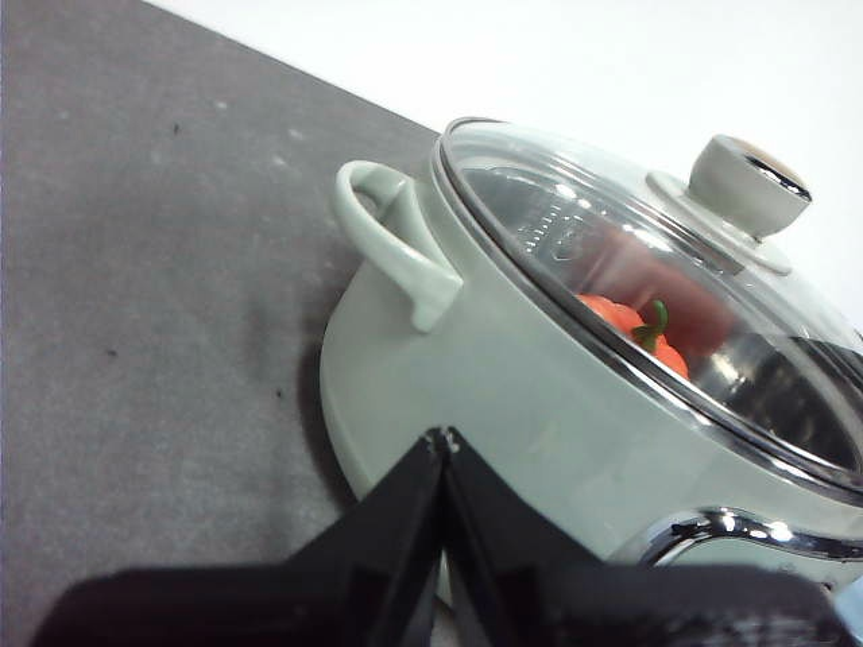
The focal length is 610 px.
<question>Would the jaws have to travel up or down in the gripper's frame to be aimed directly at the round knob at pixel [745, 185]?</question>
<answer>In the tool frame, pointing straight at the round knob at pixel [745, 185] requires the gripper to move up.</answer>
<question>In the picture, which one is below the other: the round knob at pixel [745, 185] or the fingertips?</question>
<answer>In the picture, the fingertips are below the round knob at pixel [745, 185].</answer>
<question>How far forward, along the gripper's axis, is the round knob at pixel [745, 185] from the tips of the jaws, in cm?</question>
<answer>Roughly 11.9 cm ahead of the tips.</answer>
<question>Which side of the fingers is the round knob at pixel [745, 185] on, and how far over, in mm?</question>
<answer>114 mm right to line up with the round knob at pixel [745, 185].</answer>
